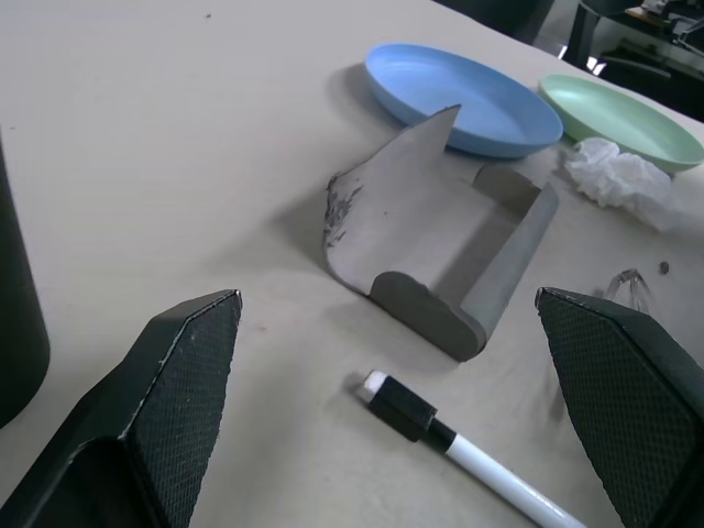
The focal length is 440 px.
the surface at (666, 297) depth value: 27.6 cm
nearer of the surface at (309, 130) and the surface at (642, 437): the surface at (642, 437)
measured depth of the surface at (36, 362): 13.3 cm
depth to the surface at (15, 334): 11.8 cm
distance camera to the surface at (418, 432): 15.2 cm
